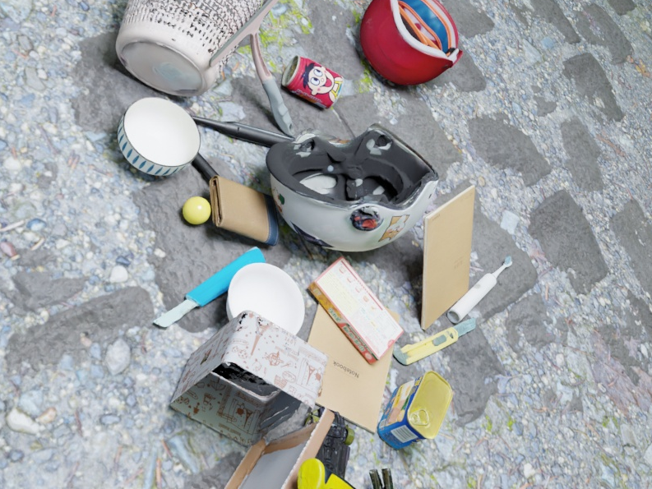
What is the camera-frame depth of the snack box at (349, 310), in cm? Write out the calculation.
Edges: (323, 271), (389, 350)
Actual span parallel to the image plane ~ 16.0 cm
Apparent span = sqrt((389 - 323)**2 + (350 - 271)**2) = 103 px
Focal length ~ 750 px
Distance from the camera = focal length * actual span / apparent span = 750 * 16.0 / 103 = 116.5 cm
